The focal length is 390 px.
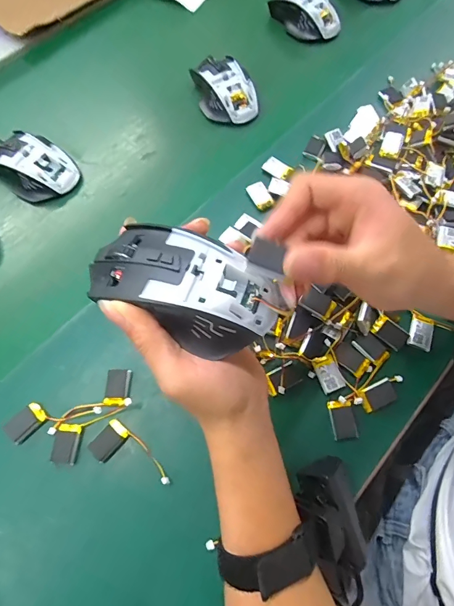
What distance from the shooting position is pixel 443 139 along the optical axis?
42.9cm

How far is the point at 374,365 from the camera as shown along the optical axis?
35.0 centimetres

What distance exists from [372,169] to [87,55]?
0.50 meters

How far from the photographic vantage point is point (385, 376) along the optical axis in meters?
0.35

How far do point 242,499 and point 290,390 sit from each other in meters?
0.12

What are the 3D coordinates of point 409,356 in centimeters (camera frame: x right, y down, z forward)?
(17.1, 5.0, 35.2)

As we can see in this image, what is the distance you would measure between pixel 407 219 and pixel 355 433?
19.2cm

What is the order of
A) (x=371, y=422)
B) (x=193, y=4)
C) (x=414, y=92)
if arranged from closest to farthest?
(x=371, y=422) → (x=414, y=92) → (x=193, y=4)

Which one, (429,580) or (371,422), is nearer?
(371,422)

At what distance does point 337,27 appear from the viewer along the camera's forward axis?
54.7 centimetres

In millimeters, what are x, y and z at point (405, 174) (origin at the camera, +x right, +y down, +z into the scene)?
(200, -143, 412)

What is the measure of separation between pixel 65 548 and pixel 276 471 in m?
0.19

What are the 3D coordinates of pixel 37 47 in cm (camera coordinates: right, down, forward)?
(-28.6, -39.1, 58.8)

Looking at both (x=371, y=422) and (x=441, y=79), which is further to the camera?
(x=441, y=79)

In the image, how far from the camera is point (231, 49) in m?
0.63

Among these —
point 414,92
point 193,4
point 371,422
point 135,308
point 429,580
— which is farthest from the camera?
point 193,4

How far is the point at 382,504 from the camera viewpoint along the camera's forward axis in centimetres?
43.6

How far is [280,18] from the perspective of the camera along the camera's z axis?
0.56 meters

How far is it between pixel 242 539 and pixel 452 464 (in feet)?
0.91

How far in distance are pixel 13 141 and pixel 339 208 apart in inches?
16.37

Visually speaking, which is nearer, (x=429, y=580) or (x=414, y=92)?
(x=429, y=580)

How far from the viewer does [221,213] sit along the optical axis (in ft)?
1.42

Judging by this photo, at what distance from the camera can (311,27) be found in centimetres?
54.3
